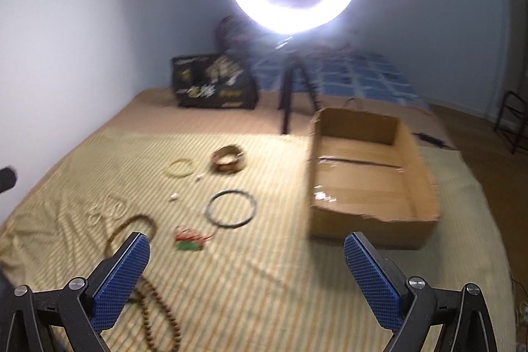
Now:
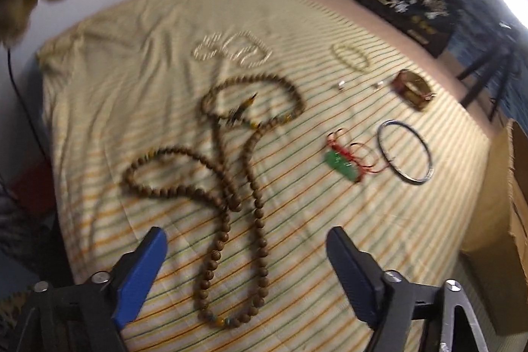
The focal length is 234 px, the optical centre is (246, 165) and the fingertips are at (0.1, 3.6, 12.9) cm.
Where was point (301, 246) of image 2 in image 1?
[185, 297]
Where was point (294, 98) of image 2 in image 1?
[150, 223]
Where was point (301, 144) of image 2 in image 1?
[163, 247]
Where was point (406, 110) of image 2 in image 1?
[225, 180]
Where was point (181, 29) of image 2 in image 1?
[74, 208]
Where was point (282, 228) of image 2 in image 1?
[172, 293]
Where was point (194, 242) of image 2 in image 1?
[135, 322]
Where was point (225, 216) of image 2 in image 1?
[142, 302]
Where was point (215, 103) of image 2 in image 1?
[112, 249]
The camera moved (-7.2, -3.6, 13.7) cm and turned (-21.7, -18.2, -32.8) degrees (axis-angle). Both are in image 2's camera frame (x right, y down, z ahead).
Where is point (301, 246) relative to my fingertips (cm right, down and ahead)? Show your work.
Match in image 1: (185, 297)
Lens distortion: too large to triangulate
Estimated depth ~ 14.4 cm
Right of the camera ~ 3.6 cm
Down from the camera ~ 5.3 cm
From the fingertips = (right, down, depth) - fingertips = (3.6, 5.3, 14.4) - (0.1, 3.6, 12.9) = (3.5, 1.7, 1.5) cm
If I closed now, would that point be between the fingertips? no
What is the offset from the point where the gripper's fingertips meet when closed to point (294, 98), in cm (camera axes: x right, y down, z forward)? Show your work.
Match in image 1: (150, 223)
Lens distortion: too large to triangulate
Estimated depth ~ 20.3 cm
Right of the camera ~ 4.3 cm
Down from the camera ~ -6.2 cm
From the fingertips = (right, down, depth) - fingertips = (4.3, -6.2, 20.3) - (0.1, 3.6, 12.9) = (4.2, -9.8, 7.4) cm
If I closed now, would that point be between the fingertips? no
